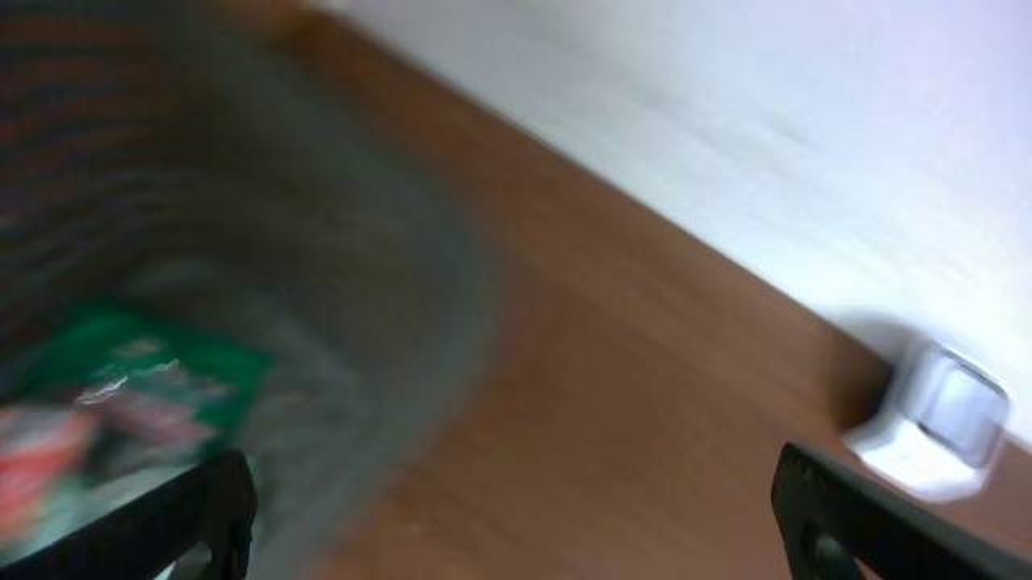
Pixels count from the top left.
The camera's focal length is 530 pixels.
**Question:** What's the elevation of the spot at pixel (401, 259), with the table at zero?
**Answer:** about 0.000m

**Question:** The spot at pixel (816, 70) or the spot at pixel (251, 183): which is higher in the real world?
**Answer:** the spot at pixel (816, 70)

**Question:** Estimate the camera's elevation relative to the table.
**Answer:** about 0.468m

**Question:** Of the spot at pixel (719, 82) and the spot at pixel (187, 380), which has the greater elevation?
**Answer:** the spot at pixel (719, 82)

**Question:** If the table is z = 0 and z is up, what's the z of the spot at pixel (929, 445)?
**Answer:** about 0.061m

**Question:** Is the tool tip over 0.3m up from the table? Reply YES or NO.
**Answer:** YES

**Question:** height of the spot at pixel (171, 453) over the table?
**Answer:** about 0.018m

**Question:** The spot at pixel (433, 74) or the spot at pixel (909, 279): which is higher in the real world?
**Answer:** the spot at pixel (909, 279)

